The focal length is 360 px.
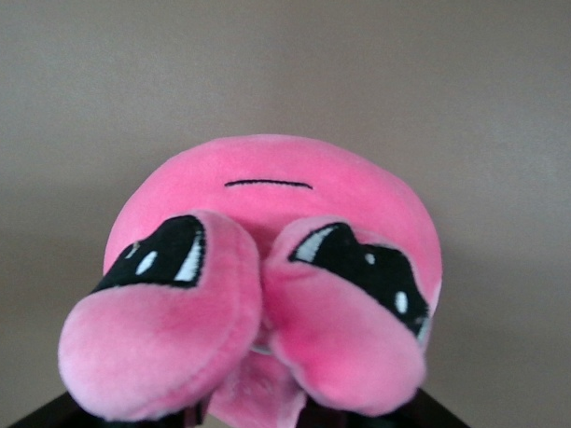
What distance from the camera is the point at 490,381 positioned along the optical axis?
27.5cm

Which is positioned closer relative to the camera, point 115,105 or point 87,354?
point 87,354

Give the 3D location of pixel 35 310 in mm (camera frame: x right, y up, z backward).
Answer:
(-195, -75, -279)

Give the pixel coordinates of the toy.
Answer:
(276, 179)

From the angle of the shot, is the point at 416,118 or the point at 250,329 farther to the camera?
the point at 416,118

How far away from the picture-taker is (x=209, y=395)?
11.2cm

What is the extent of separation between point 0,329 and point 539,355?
419mm

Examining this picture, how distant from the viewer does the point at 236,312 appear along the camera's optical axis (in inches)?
3.23

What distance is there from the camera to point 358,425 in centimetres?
10.2

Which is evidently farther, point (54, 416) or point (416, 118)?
point (416, 118)

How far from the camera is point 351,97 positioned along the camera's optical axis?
0.255 m

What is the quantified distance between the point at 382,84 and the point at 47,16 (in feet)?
0.789

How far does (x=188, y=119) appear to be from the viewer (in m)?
0.259

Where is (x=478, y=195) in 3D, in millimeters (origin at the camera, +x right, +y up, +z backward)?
(140, 13, -260)

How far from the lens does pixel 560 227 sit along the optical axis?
26.1 cm

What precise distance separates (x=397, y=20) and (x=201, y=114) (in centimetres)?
15.2

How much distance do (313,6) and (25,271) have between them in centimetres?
29.0

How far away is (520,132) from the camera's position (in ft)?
0.834
